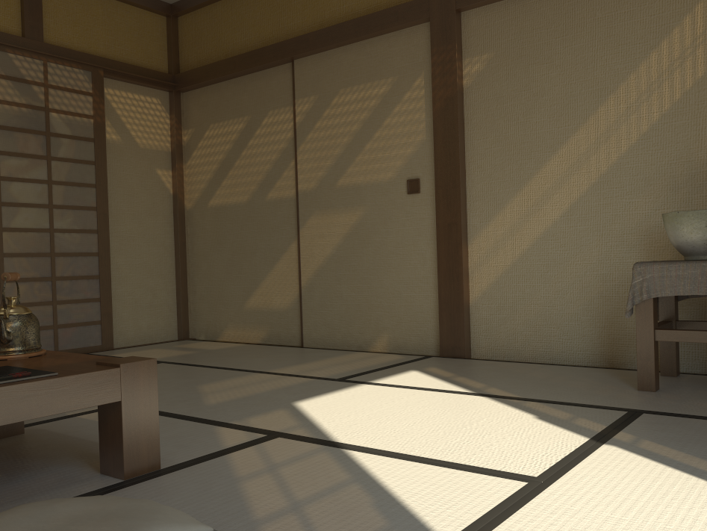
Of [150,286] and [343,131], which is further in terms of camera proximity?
[150,286]

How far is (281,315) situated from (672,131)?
313 centimetres

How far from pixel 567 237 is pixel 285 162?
7.77 feet

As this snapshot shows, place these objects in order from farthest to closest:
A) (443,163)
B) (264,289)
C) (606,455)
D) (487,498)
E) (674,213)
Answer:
(264,289) → (443,163) → (674,213) → (606,455) → (487,498)

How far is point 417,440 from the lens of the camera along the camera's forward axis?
2.32 meters

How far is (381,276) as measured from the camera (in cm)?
470

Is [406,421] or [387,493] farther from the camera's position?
[406,421]

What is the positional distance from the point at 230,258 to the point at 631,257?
3.31 metres

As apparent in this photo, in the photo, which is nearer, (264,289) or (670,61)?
(670,61)

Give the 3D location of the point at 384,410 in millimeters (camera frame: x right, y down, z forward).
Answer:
(130, 616, 2807)

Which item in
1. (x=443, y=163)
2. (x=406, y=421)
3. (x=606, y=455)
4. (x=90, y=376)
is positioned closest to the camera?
(x=90, y=376)

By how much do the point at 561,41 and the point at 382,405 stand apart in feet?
7.93

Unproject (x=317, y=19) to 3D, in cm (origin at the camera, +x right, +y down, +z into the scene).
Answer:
(-27, -185, 500)

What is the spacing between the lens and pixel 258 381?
11.9 ft

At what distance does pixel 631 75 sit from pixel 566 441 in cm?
230

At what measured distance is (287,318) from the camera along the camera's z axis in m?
5.30

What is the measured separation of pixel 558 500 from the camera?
5.55 ft

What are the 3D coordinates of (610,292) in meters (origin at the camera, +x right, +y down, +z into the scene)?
(1.46, 0.15, 3.73)

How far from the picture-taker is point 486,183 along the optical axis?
4.19 meters

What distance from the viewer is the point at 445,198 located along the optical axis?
14.0 ft

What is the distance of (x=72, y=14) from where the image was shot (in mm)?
5275

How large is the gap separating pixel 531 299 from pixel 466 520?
2600 millimetres

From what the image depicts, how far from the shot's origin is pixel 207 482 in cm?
194
